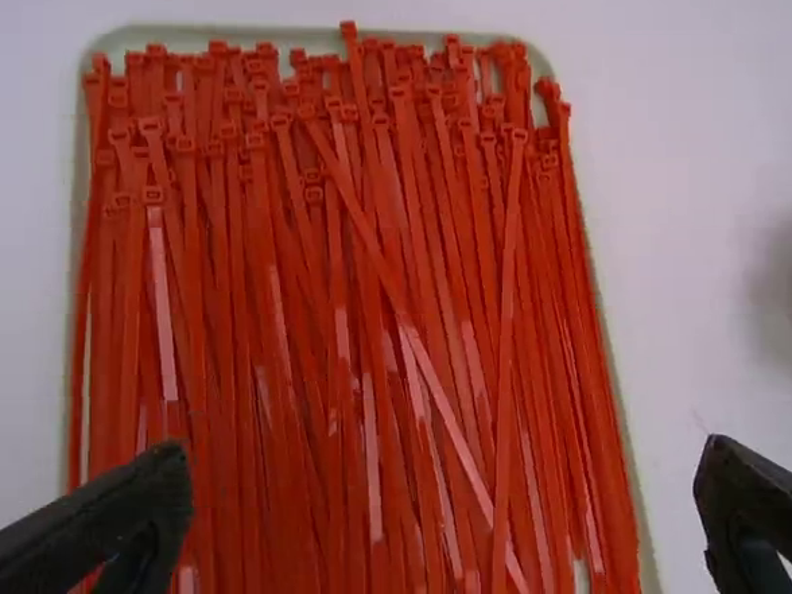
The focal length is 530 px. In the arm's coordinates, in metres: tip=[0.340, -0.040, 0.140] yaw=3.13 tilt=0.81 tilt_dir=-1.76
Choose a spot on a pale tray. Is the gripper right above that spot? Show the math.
Pale tray: pixel (101, 46)
Where the gripper would land: (383, 461)
Error right in the picture ≈ -0.155 m
Error up in the picture ≈ 0.206 m
Picture right, in the arm's axes = (cos(yaw), sin(yaw)) = (cos(3.13), sin(3.13)) = (-1.000, 0.012)
Picture up, in the arm's axes = (-sin(yaw), cos(yaw)) = (-0.012, -1.000)
Move = error right * picture right + error up * picture up = -0.155 * (-1.000, 0.012) + 0.206 * (-0.012, -1.000) = (0.153, -0.208) m
New position = tip + move = (0.340, -0.040) + (0.153, -0.208) = (0.493, -0.248) m
Length of the move = sqrt(0.153^2 + (-0.208)^2) = 0.258 m
Lined up (within 0.02 m)? 0.258 >= 0.02, so no
